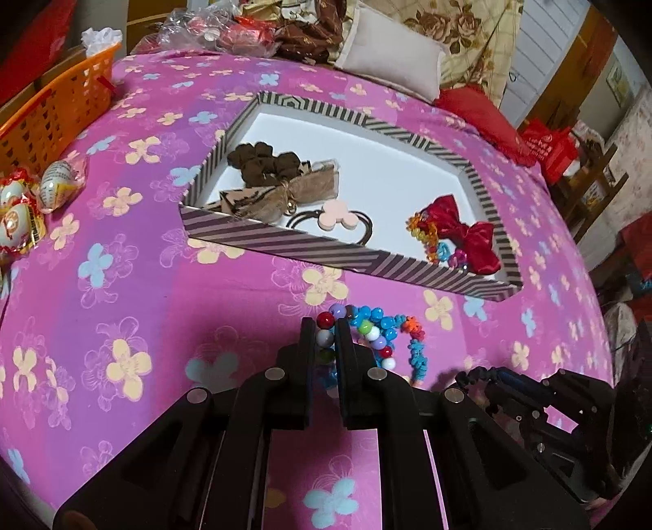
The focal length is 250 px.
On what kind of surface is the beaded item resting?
A pink and purple floral tablecloth.
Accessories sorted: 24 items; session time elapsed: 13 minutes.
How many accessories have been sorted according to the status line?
24 items.
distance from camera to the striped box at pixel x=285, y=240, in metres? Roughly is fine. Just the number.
0.17
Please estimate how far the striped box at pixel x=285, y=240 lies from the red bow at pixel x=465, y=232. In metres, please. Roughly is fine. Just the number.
0.20
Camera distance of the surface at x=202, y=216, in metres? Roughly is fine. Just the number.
0.15
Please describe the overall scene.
A black gripper reaches over a patterned cloth towards a string of colourful beads. Behind the beads is a shallow open box holding several hair accessories, with a basket and wrapped items off to the left. Cushions, red bags and wooden furniture appear in the background.
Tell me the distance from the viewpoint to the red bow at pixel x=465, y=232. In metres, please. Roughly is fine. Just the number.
0.24
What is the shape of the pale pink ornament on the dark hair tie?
The pale pink ornament is shaped like a flower with rounded petals.
